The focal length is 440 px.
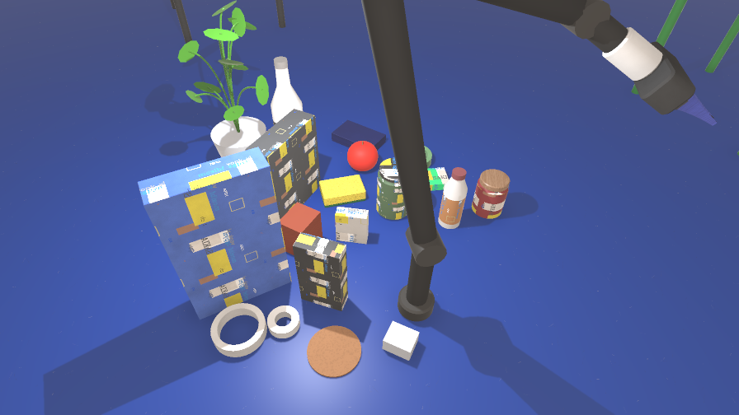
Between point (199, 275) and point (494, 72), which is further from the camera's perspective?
point (494, 72)

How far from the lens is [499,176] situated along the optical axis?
100.6 cm

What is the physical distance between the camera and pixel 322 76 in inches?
60.53

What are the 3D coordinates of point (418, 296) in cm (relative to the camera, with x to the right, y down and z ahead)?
(9.2, 16.5, 81.2)

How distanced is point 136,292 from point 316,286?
1.245 ft

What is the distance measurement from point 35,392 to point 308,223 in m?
0.552

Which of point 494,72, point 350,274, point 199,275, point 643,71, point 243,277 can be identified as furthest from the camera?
point 494,72

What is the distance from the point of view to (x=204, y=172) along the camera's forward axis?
677mm

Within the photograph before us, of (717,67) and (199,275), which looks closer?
(199,275)

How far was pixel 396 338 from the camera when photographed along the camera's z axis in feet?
2.598

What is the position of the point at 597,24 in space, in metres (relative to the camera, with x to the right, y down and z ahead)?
(0.330, -0.266, 0.630)

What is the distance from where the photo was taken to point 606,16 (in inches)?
24.58

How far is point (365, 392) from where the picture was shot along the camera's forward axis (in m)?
0.753

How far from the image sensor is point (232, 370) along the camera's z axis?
77.6 centimetres

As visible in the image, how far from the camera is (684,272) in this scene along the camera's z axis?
0.949 m

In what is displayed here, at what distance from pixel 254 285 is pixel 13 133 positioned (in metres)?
0.976

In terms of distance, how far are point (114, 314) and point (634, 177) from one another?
129.0 centimetres
